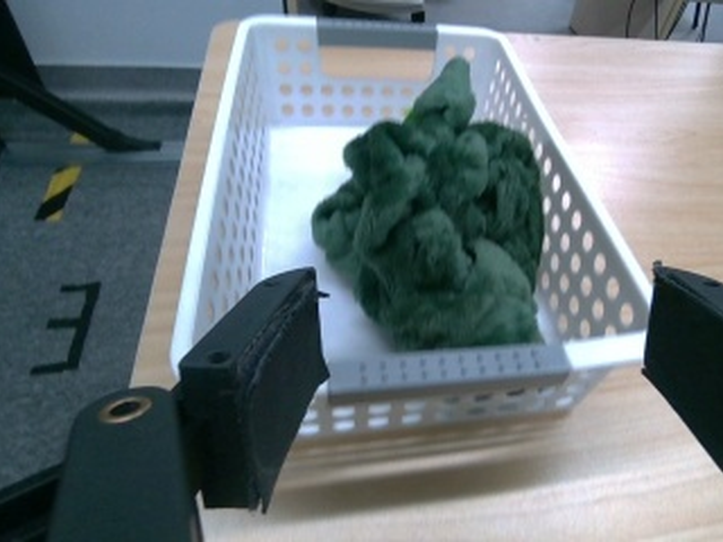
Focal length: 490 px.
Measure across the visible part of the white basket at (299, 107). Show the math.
True span ≈ 17.3 cm
Edge pixels: (195, 221), (623, 245)
Apparent span = √((623 − 195)² + (245 − 221)²) = 429 px
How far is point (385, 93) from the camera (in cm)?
35.1
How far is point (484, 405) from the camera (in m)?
0.211
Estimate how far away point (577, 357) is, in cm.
16.8
